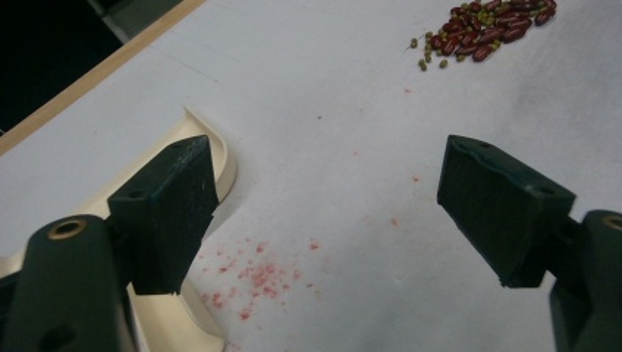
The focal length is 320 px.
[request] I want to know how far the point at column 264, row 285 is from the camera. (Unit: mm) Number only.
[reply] 174
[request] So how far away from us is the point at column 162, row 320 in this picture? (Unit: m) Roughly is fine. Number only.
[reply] 0.18
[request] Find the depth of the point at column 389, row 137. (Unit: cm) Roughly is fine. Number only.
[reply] 20
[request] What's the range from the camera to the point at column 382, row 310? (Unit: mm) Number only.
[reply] 150
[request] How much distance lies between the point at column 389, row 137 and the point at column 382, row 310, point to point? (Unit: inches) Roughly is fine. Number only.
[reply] 4
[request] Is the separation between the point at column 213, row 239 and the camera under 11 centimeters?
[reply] No.
